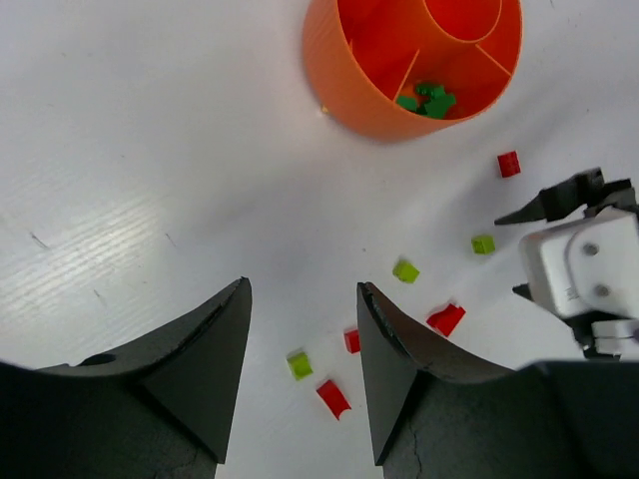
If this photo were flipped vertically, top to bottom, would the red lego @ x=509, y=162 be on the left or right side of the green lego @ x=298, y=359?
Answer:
Right.
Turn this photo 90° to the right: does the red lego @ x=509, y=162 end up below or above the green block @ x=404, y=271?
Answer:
Below.
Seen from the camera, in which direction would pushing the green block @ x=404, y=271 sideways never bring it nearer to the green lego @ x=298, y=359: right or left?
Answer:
Right.
